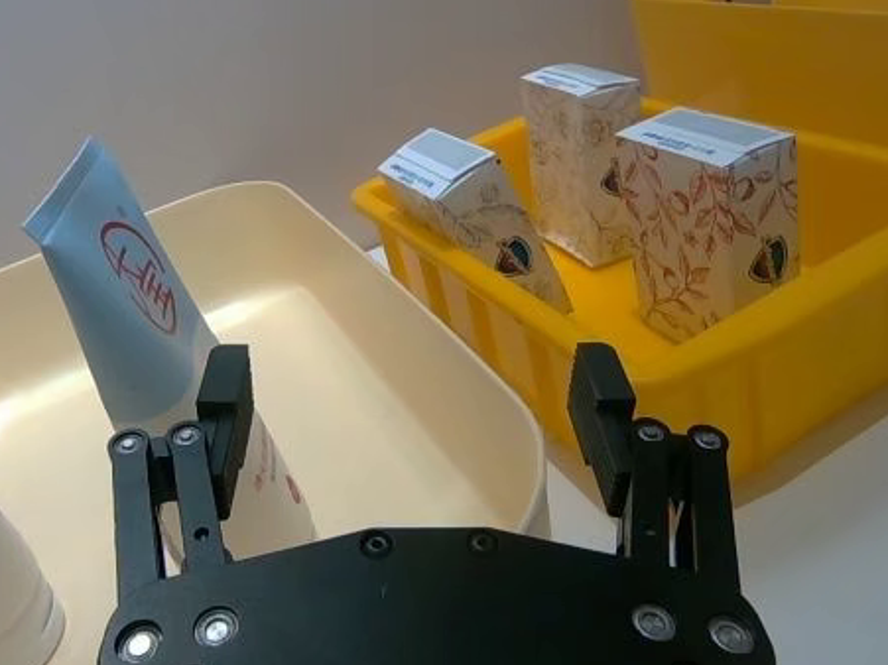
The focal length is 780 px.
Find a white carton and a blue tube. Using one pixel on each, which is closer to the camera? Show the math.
White carton: at (709, 185), depth ≈ 28.8 cm
Blue tube: at (144, 337), depth ≈ 21.2 cm
Depths: 21.2 < 28.8
Closer: blue tube
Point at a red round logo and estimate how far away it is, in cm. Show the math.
Position in the image: (136, 264)
Edge pixels: (111, 223), (176, 326)
Apparent span = √((176 - 111)² + (326 - 223)²) = 122 px
True span ≈ 3.6 cm
Depth = focal length · true span / apparent span = 780 · 3.6 / 122 = 23.0 cm
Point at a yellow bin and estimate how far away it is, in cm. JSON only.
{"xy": [867, 28], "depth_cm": 34.6}
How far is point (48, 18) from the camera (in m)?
0.417
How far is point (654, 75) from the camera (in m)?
0.505
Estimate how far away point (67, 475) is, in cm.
38.7
